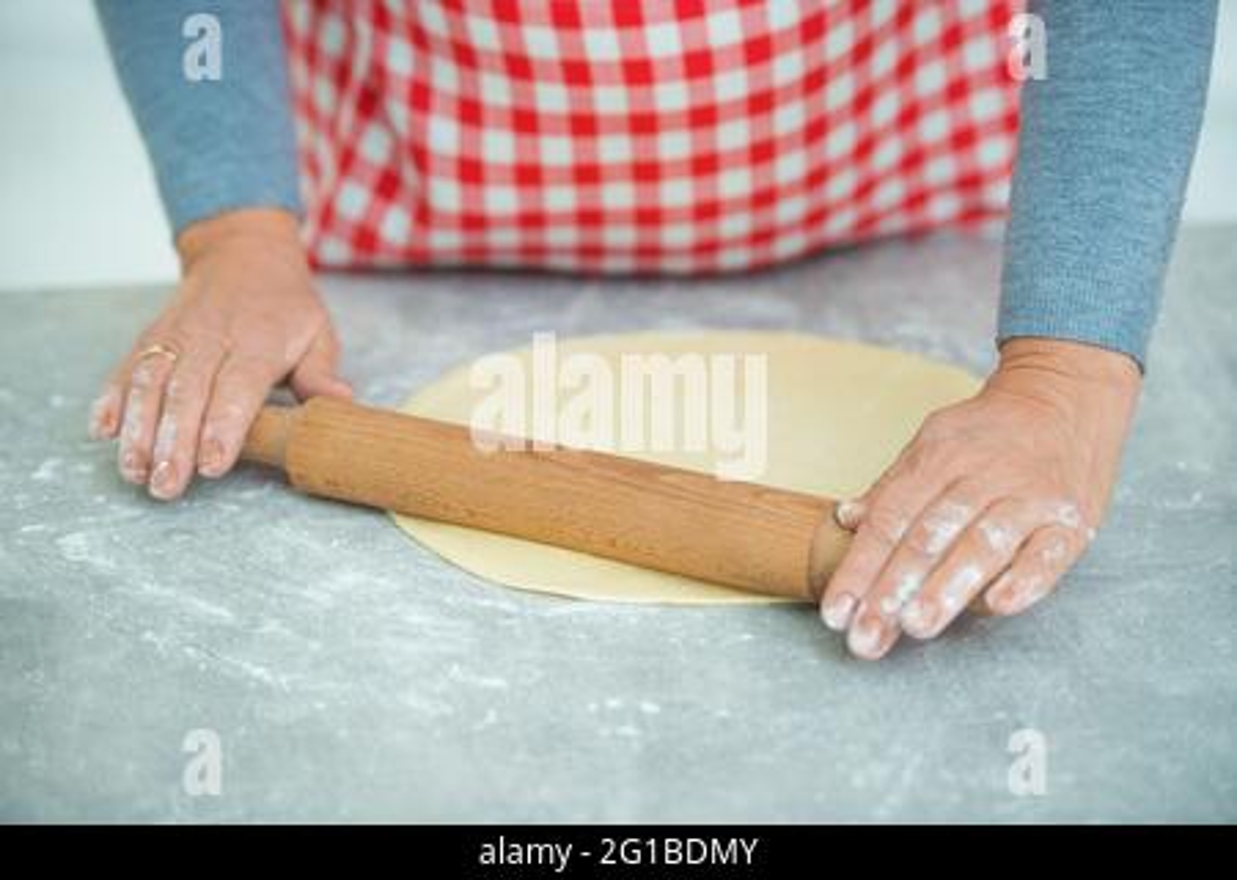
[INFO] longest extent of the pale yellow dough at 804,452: 0.31 meters
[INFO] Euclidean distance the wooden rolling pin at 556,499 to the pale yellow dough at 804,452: 0.16 meters
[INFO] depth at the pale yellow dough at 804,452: 1.38 meters
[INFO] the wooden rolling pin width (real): 0.05 meters
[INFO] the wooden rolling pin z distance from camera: 1.28 meters
